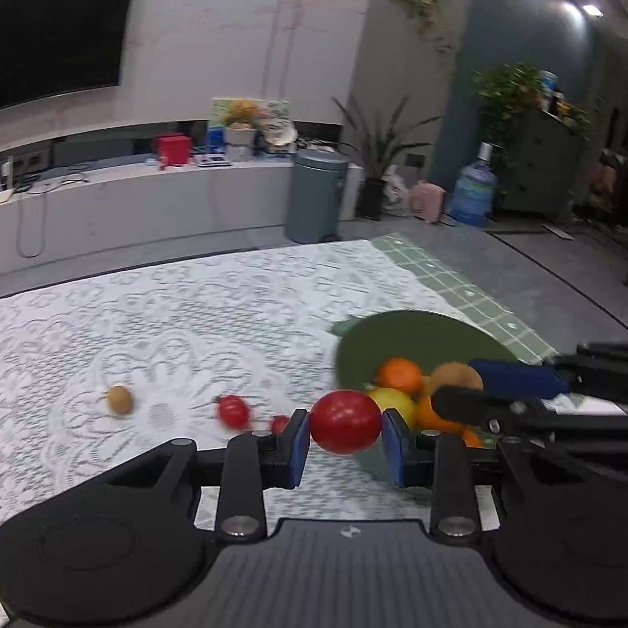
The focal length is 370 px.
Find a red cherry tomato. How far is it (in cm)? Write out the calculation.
Position in the image: (230, 407)
Endpoints: (233, 395), (233, 429)
Span in the image = 429 − 395 = 34 px
True span ≈ 3.0 cm
Depth = focal length × true span / span in the image = 370 × 3.0 / 34 = 32.6 cm
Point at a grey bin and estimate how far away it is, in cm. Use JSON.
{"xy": [318, 172], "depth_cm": 143.4}
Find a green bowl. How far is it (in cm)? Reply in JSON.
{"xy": [426, 338], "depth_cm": 38.9}
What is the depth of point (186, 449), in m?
0.090
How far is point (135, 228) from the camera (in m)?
1.329
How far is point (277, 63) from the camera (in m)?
1.436
